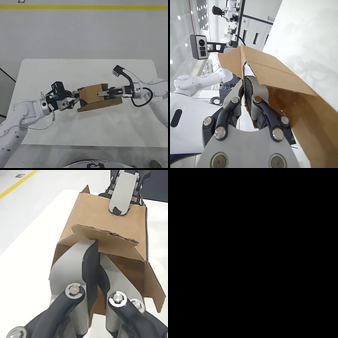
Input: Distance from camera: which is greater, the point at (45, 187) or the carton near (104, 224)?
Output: point at (45, 187)
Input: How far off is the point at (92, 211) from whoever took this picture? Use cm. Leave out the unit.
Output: 17.8
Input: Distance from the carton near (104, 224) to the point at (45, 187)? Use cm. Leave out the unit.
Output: 222.0
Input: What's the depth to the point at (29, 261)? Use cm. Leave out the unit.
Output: 48.9
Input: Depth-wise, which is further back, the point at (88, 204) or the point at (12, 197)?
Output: point at (12, 197)
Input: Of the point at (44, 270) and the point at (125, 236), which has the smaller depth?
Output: point at (125, 236)
